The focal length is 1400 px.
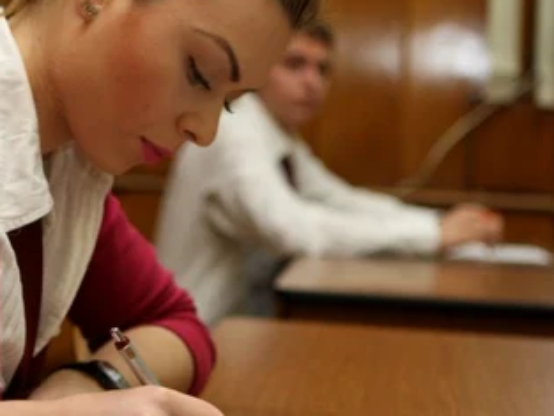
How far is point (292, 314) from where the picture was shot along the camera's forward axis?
2.54 m

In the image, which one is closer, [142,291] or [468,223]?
[142,291]

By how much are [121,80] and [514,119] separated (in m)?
3.48

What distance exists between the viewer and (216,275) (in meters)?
3.34

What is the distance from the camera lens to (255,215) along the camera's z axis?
3217mm

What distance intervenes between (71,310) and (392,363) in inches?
18.1

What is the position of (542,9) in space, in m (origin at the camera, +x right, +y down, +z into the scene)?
(0.84, -0.63, 4.45)

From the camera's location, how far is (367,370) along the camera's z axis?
5.83ft

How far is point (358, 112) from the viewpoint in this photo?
4.57m

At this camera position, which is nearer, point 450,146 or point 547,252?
point 547,252

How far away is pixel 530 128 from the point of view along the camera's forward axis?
14.9 feet

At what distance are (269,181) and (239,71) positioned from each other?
205 centimetres

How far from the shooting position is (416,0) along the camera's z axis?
4.53 meters

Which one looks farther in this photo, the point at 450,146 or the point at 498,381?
the point at 450,146

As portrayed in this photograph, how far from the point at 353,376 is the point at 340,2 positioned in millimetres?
2936

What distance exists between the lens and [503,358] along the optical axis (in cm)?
193

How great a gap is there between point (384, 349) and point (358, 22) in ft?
8.93

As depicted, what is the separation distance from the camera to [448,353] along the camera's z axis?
6.41 feet

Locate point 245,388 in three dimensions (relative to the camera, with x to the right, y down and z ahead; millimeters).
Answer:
(-37, 207, 1604)

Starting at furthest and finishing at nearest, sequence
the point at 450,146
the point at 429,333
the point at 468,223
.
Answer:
the point at 450,146, the point at 468,223, the point at 429,333

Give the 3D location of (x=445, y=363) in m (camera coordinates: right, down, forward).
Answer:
(0.22, 0.21, 1.86)

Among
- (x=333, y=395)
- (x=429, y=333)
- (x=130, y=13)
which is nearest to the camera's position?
(x=130, y=13)

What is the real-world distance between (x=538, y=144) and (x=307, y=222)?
5.20 feet
